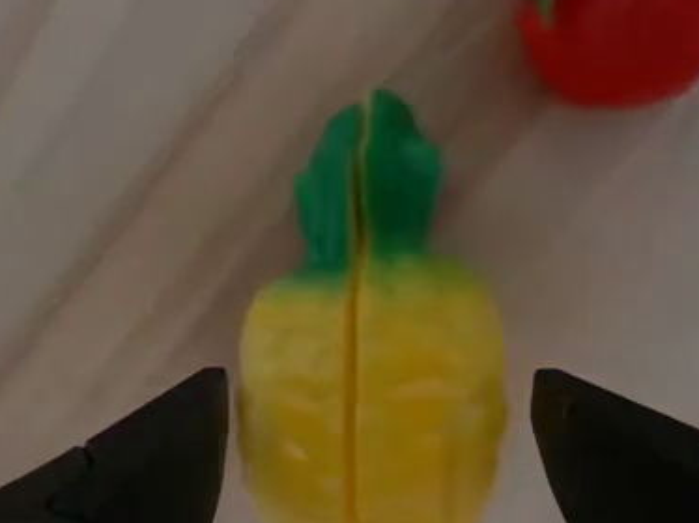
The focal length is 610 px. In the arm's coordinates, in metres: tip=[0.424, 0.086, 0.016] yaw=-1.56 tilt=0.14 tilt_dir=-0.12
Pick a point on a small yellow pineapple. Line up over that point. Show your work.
Small yellow pineapple: at (370, 340)
Where the gripper would land: (383, 402)
Offset right in the image ≈ -0.004 m
Offset up in the image ≈ 0.016 m
Image right, in the arm's axes = (cos(yaw), sin(yaw)) = (cos(-1.56), sin(-1.56)) = (0.011, -1.000)
Image up, in the arm's axes = (-sin(yaw), cos(yaw)) = (1.000, 0.011)
Move = offset right × image right + offset up × image up = -0.004 × (0.011, -1.000) + 0.016 × (1.000, 0.011) = (0.016, 0.004) m
Goal = tip + move = (0.424, 0.086) + (0.016, 0.004) = (0.440, 0.090) m
Length of the move = √(0.016² + 0.004²) = 0.016 m
Already lined up (within 0.02 m)? 0.016 < 0.02, so yes
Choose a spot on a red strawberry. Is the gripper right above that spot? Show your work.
Red strawberry: at (632, 21)
Where the gripper would land: (383, 402)
Offset right in the image ≈ 0.036 m
Offset up in the image ≈ 0.063 m
Image right, in the arm's axes = (cos(yaw), sin(yaw)) = (cos(-1.56), sin(-1.56)) = (0.011, -1.000)
Image up, in the arm's axes = (-sin(yaw), cos(yaw)) = (1.000, 0.011)
Move = offset right × image right + offset up × image up = 0.036 × (0.011, -1.000) + 0.063 × (1.000, 0.011) = (0.063, -0.035) m
Goal = tip + move = (0.424, 0.086) + (0.063, -0.035) = (0.487, 0.051) m
Length of the move = √(0.063² + (-0.035)²) = 0.072 m
Lined up (within 0.02 m)? 0.072 ≥ 0.02, so no
